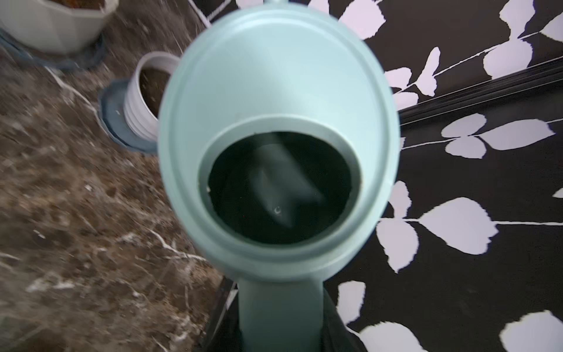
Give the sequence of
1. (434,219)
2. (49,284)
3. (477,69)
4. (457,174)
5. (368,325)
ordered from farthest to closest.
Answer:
(477,69) > (457,174) > (434,219) > (368,325) > (49,284)

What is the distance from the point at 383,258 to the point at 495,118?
0.385 meters

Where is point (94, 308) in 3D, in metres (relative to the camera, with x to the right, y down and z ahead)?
(-0.286, 0.184, 0.304)

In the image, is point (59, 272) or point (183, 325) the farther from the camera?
point (183, 325)

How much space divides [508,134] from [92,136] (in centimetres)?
78.3

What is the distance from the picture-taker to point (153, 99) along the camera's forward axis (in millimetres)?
326

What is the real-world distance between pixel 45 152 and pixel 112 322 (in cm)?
26.2

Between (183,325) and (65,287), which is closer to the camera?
(65,287)

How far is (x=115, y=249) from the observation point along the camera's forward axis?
1.091ft

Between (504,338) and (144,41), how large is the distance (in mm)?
757

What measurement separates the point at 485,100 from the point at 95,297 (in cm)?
86.3

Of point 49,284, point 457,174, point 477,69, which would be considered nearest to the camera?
point 49,284

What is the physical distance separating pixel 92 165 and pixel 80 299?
0.629ft

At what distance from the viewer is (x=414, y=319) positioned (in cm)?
31.6

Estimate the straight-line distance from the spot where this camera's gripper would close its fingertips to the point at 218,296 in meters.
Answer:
0.452

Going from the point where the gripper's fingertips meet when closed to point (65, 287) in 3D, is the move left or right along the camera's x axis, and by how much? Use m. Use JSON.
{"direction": "left", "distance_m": 0.309}

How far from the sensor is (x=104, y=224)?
1.071 ft

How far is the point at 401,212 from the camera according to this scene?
16.82 inches

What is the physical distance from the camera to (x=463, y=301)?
0.298 meters

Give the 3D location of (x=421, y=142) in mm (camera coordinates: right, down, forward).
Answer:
(365, -91, 502)

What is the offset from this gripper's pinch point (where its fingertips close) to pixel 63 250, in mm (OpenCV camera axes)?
(-315, 43, 192)

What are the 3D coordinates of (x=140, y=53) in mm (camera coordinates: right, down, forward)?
(-282, -244, 403)

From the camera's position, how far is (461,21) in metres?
0.404

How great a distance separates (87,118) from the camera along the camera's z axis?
0.325 metres

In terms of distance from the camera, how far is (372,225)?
6.9 centimetres

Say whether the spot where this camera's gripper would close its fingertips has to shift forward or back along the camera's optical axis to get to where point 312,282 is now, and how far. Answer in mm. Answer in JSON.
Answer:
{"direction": "back", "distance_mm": 29}

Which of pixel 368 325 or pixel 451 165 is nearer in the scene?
pixel 368 325
